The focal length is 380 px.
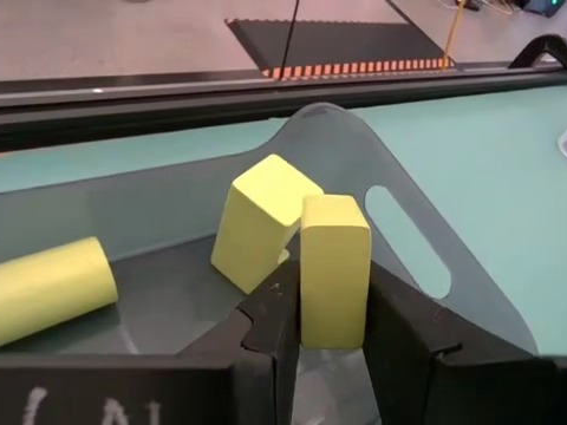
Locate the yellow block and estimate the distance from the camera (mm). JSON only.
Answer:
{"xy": [332, 270], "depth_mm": 88}

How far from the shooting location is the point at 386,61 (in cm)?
227.9

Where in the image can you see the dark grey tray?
[406, 255]

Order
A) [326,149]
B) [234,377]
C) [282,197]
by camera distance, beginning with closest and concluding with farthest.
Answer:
[234,377] < [282,197] < [326,149]

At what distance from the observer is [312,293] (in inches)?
3.49

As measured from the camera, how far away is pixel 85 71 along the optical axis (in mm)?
1521

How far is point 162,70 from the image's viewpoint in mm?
1664

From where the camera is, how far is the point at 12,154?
8.34 inches

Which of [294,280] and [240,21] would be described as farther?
[240,21]

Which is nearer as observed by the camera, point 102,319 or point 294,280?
point 294,280

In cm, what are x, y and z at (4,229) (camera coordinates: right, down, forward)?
(-11.0, 0.7, 15.1)

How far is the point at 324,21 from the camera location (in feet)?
7.77

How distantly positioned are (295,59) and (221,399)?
214.6cm

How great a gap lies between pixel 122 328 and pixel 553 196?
0.37 metres

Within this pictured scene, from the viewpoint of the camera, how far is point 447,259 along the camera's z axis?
0.15 m

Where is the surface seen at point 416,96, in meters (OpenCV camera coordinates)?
(0.127, -0.111, 0.363)

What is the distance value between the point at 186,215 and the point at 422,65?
2561 mm

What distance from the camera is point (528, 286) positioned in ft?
0.87

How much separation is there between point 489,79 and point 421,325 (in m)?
0.43
